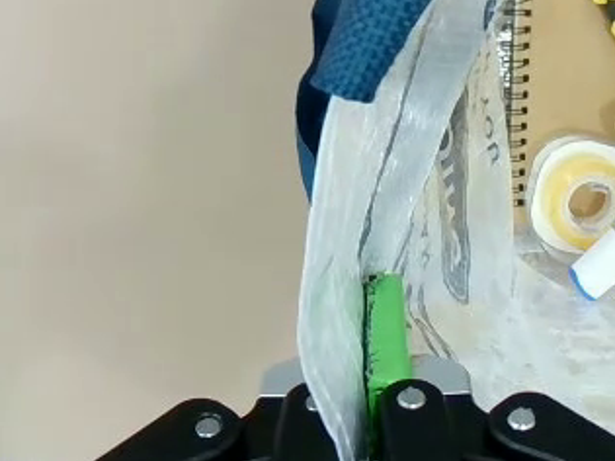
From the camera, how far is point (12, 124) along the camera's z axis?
1.298 ft

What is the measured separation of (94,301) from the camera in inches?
17.02

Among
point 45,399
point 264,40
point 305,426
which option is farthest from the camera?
point 45,399

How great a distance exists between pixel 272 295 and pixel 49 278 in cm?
14.4

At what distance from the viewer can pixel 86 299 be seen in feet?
1.418

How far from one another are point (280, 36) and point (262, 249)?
0.395ft

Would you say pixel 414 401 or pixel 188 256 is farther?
pixel 188 256

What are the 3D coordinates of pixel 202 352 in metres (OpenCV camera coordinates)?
(-0.066, 0.076, 0.435)

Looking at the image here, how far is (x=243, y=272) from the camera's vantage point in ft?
1.347

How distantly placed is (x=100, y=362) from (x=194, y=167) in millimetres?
154

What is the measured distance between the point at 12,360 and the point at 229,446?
409 mm

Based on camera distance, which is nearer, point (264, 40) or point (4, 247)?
point (264, 40)

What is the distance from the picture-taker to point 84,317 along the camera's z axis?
1.436ft

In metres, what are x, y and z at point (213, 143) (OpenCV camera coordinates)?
(-0.052, -0.047, 0.384)

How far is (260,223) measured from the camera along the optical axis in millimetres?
398

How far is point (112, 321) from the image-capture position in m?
0.435

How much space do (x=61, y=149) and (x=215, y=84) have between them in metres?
0.104

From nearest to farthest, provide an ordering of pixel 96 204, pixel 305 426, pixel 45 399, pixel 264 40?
1. pixel 305 426
2. pixel 264 40
3. pixel 96 204
4. pixel 45 399

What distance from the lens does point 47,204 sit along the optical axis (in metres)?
0.412

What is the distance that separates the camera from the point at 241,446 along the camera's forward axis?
0.107 meters

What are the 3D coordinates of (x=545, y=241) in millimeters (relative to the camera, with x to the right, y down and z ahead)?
(120, 7, 345)

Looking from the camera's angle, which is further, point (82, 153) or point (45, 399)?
point (45, 399)

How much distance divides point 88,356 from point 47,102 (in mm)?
166
